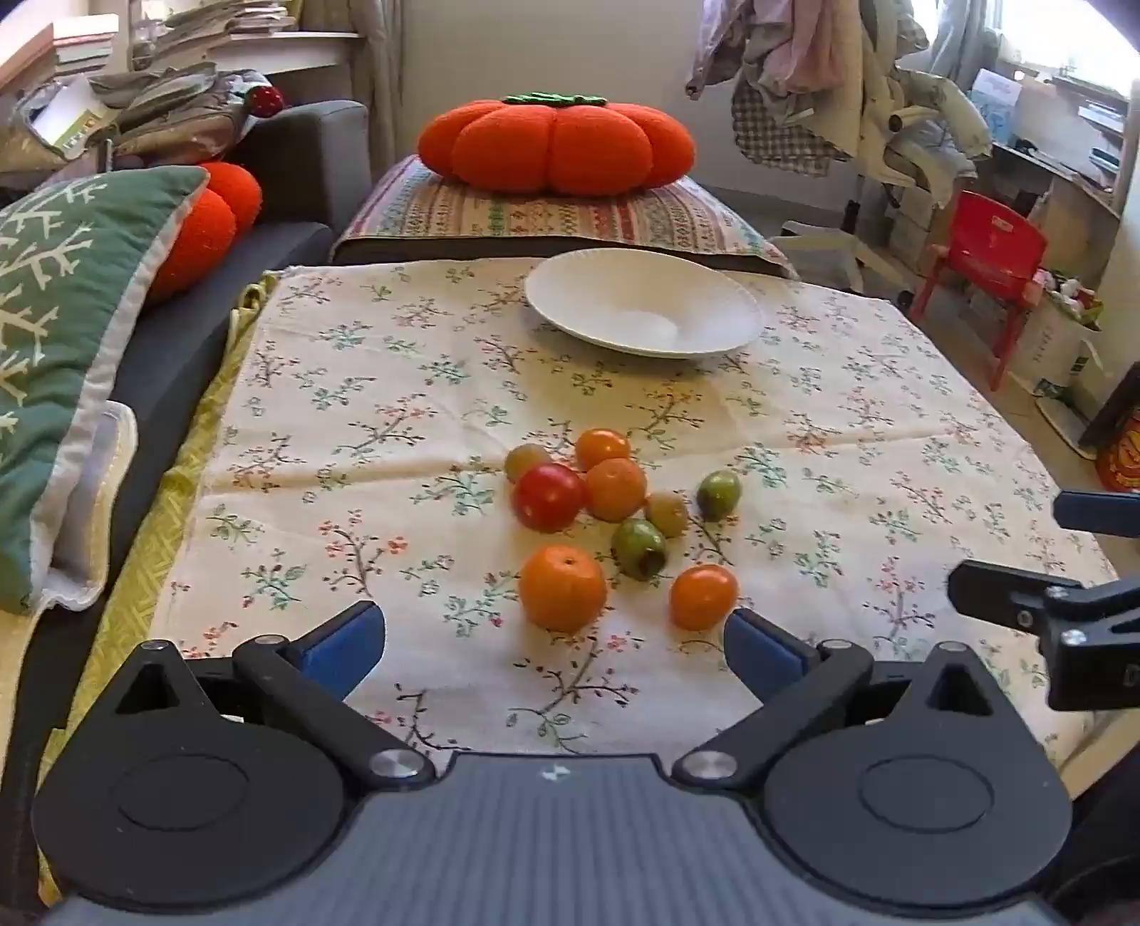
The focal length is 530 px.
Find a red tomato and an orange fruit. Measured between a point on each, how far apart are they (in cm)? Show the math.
Red tomato: pixel (548, 496), depth ≈ 29.1 cm
Orange fruit: pixel (563, 590), depth ≈ 24.2 cm
Gap across the image ≈ 4.3 cm
Depth gap = 29.1 − 24.2 = 4.9 cm
Straight-line distance = √(gap across the image² + depth gap²) = √(4.3² + 4.9²) = 6.5 cm
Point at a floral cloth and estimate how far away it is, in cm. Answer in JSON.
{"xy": [385, 393], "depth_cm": 38.6}
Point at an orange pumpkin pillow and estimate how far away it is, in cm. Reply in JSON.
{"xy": [571, 146], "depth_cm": 50.5}
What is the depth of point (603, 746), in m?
0.216
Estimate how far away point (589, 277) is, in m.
0.487
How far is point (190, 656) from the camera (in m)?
0.221
